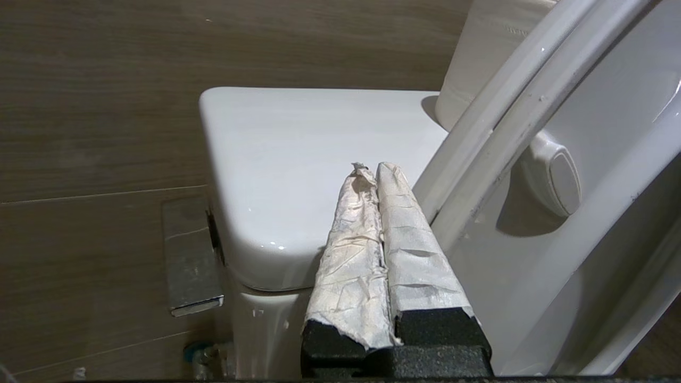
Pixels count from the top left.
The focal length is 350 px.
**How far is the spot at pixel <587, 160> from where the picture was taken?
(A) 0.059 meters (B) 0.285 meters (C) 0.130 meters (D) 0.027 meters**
(C)

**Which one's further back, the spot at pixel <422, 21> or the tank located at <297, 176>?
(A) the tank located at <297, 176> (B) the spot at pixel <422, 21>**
(B)

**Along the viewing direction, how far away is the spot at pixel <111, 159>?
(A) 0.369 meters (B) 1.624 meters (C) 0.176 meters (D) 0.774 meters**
(A)

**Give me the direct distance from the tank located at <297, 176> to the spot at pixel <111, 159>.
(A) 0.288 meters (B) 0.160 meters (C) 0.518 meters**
(A)

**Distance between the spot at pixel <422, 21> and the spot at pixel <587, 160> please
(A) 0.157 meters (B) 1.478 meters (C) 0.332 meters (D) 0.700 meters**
(C)

